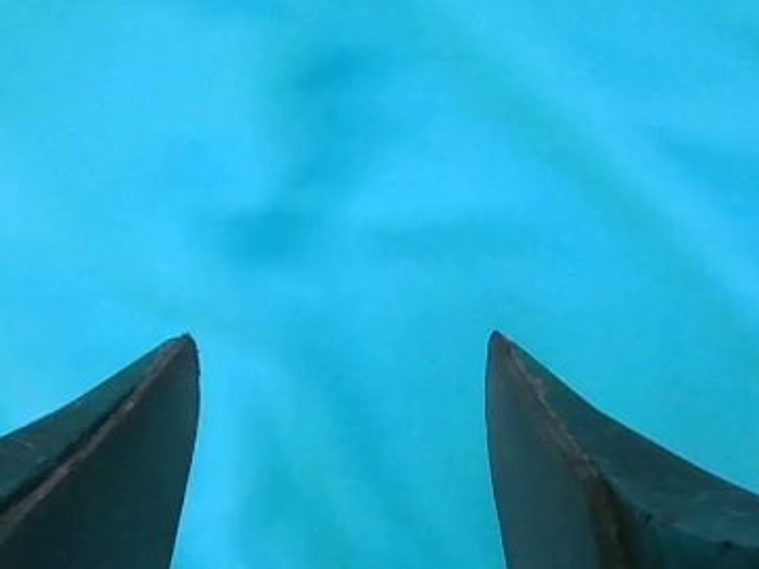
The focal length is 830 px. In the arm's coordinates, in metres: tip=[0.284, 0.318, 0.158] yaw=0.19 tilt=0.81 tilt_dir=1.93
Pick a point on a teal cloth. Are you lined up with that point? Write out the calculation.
Teal cloth: pixel (339, 70)
Where the gripper would land if it went straight down: (428, 274)
Error right in the image ~ -0.031 m
Error up in the image ~ 0.071 m
Image right, in the arm's axes = (cos(yaw), sin(yaw)) = (cos(0.19), sin(0.19)) = (0.982, 0.189)
Image up, in the arm's axes = (-sin(yaw), cos(yaw)) = (-0.189, 0.982)
Move = error right * image right + error up * image up = -0.031 * (0.982, 0.189) + 0.071 * (-0.189, 0.982) = (-0.044, 0.064) m
Target = tip + move = (0.284, 0.318) + (-0.044, 0.064) = (0.240, 0.382) m
Length of the move = sqrt((-0.044)**2 + 0.064**2) = 0.078 m
Lined up (within 0.02 m)? 0.078 >= 0.02, so no
